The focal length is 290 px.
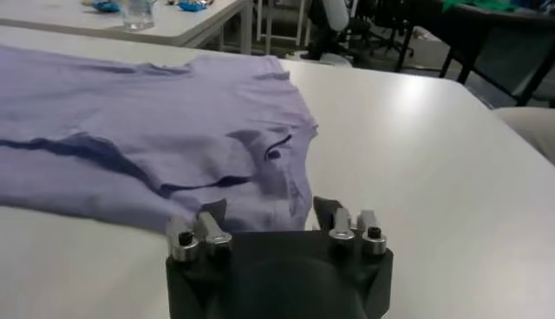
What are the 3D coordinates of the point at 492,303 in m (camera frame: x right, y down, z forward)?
(0.144, 0.096, 0.194)

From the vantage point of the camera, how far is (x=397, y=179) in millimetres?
295

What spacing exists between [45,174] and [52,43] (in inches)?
17.02

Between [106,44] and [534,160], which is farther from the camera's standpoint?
[106,44]

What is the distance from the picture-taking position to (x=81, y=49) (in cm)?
52.7

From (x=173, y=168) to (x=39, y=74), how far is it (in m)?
0.32

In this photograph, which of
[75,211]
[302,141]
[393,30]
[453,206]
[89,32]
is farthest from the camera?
[393,30]

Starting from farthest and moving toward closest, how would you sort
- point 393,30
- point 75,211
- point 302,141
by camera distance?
point 393,30 > point 302,141 > point 75,211

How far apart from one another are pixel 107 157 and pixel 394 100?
15.76 inches

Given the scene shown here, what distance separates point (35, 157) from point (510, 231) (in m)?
0.44

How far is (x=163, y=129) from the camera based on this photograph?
0.33m

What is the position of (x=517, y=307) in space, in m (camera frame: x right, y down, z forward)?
(0.160, 0.098, 0.193)

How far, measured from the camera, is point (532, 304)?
196mm

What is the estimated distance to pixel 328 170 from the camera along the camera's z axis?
11.71 inches

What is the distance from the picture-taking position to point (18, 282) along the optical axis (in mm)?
181

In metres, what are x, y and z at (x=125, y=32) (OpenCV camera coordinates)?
(-0.346, -0.290, 0.635)

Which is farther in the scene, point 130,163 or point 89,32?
point 89,32

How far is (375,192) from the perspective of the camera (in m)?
0.28

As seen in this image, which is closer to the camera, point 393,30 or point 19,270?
point 19,270

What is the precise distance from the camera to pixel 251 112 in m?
0.38

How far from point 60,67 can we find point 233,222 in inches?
16.95

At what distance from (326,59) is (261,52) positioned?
1.20 meters

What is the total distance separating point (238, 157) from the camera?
0.982 feet
